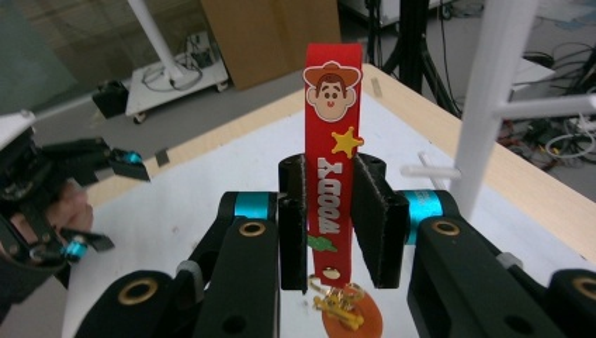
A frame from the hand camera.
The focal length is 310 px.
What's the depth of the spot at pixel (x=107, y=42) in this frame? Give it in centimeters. The spot at pixel (x=107, y=42) is at a depth of 221 cm.
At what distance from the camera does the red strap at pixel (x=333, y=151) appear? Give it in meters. Seen from the camera, the red strap at pixel (x=333, y=151) lies at a depth of 0.10 m.
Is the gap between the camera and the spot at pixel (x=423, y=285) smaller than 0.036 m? No
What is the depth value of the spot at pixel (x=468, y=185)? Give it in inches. The estimated depth of the spot at pixel (x=468, y=185) from the camera is 8 in.
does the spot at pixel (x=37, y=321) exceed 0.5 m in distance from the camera Yes
